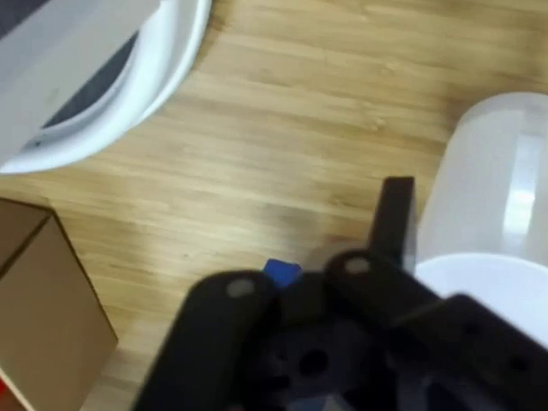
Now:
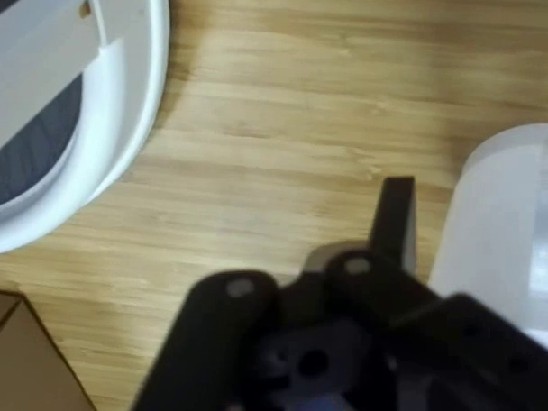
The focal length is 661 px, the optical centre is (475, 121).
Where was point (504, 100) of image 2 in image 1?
[495, 70]
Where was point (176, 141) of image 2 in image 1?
[206, 82]
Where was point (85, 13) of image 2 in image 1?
out of view
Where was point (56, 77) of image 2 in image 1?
[126, 28]
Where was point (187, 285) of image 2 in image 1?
[202, 211]
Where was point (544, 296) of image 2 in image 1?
[513, 230]
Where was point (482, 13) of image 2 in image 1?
out of view
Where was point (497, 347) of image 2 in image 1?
on the gripper
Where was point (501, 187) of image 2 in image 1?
[486, 142]
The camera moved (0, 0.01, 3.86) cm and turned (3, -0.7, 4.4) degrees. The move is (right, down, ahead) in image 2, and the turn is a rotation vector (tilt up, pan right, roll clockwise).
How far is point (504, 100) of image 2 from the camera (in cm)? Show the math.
Match in image 1: (495, 70)
Lens distortion: small
Without the rotation = (495, 70) rotated by (-3, 0.7, -4.4) degrees = (500, 103)
Parallax in x = 500 - 504 = -4 px, too small to triangulate
Depth ≈ 22.7 cm
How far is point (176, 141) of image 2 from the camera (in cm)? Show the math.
Match in image 1: (206, 82)
Lens distortion: small
Without the rotation = (206, 82) rotated by (-3, 0.7, -4.4) degrees = (215, 137)
Parallax in x = 215 - 176 = 39 px
Pixels from centre = 215 - 475 = -260 px
Depth = (focal length · move right - pixels from centre · move ahead) / parallax = (661 · 0 - (-260) · 3.86) / 39 = (0 - (-1003.6)) / 39 = 1003.6 / 39 = 25.7 cm
